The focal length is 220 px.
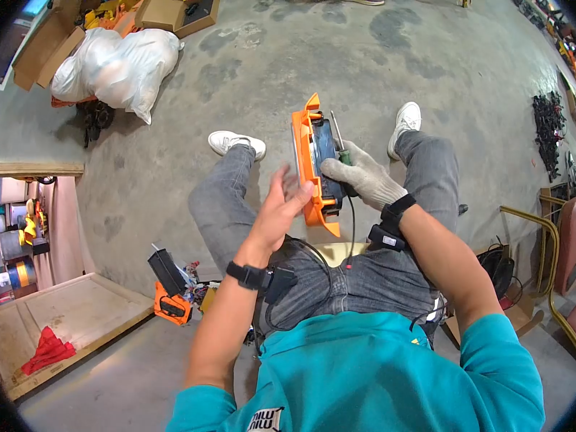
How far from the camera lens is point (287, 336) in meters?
0.34

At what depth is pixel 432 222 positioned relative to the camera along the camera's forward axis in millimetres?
294

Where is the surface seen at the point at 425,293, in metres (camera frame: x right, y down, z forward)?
(0.249, 0.142, 0.329)

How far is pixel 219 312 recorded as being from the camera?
0.973 feet

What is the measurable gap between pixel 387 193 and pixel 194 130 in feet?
2.72

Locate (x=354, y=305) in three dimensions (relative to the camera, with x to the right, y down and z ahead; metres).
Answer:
(0.109, 0.146, 0.329)

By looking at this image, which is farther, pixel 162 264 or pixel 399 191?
pixel 162 264

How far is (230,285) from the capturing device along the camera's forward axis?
30.2cm

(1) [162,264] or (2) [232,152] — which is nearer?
(2) [232,152]

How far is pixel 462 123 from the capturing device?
58.6 cm

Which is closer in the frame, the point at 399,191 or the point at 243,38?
the point at 399,191

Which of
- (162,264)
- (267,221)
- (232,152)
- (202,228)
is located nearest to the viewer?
(267,221)

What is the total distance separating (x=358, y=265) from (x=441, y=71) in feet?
2.73

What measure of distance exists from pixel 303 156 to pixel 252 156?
403 mm

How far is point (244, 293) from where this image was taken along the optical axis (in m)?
0.31

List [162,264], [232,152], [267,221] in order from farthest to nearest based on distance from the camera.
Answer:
[162,264], [232,152], [267,221]

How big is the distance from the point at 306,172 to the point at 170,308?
97.6cm

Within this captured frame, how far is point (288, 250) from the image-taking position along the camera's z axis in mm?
444

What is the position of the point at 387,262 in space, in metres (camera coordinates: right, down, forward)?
(0.181, 0.084, 0.368)

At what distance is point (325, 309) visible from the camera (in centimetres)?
33.9

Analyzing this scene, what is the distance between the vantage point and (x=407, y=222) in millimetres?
320

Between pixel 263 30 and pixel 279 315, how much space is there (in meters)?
1.04

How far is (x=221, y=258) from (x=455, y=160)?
505 millimetres
